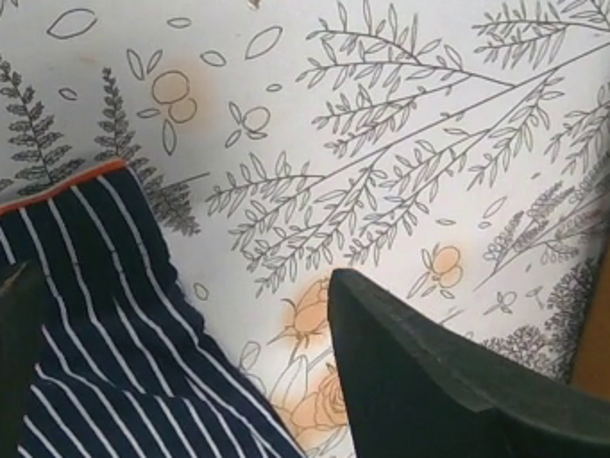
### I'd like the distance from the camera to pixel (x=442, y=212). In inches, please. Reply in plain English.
From the lens, pixel (x=442, y=212) is about 8.5in away.

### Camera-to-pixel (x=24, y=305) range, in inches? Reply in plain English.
The photo places pixel (x=24, y=305) at a depth of 5.1in.

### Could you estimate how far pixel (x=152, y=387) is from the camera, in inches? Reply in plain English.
The distance between the camera and pixel (x=152, y=387) comes out to 7.5in.

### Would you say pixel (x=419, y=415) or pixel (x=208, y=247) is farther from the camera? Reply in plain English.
Of pixel (x=419, y=415) and pixel (x=208, y=247), the more distant from the viewpoint is pixel (x=208, y=247).

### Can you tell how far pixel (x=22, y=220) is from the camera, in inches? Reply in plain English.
Pixel (x=22, y=220) lies at roughly 5.9in from the camera.

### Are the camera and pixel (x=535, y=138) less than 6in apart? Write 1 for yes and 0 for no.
0

